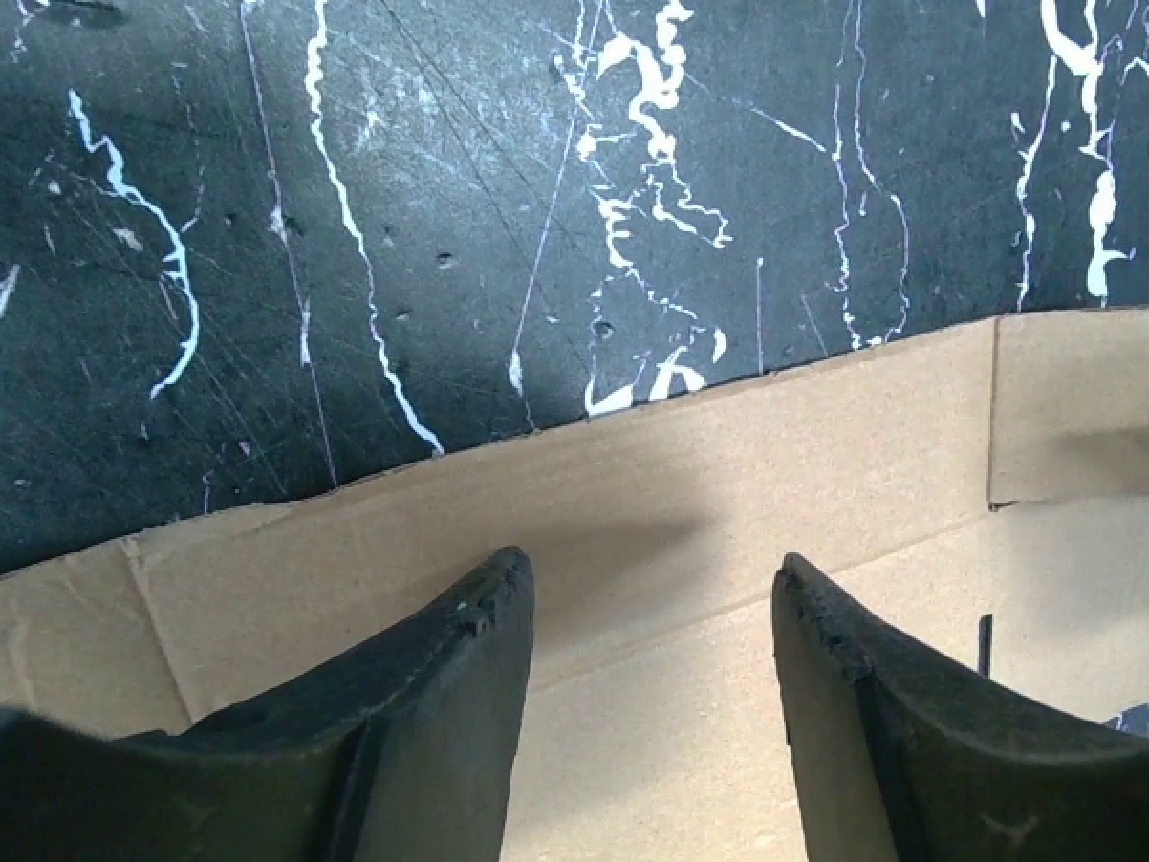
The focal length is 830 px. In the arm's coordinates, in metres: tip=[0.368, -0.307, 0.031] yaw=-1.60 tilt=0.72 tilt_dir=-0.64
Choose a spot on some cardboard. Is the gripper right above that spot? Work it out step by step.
Cardboard: at (842, 459)
Going straight down, the gripper lands at: (623, 543)
Offset right in the image ≈ 0.051 m
Offset up in the image ≈ 0.009 m
Image right, in the arm's axes = (cos(yaw), sin(yaw)) = (cos(-1.60), sin(-1.60)) = (-0.029, -1.000)
Image up, in the arm's axes = (-sin(yaw), cos(yaw)) = (1.000, -0.029)
Move = offset right × image right + offset up × image up = 0.051 × (-0.029, -1.000) + 0.009 × (1.000, -0.029) = (0.008, -0.051) m
New position = tip + move = (0.368, -0.307) + (0.008, -0.051) = (0.376, -0.358) m
Length of the move = √(0.008² + (-0.051)²) = 0.052 m
Lined up (within 0.02 m)? 0.052 ≥ 0.02, so no
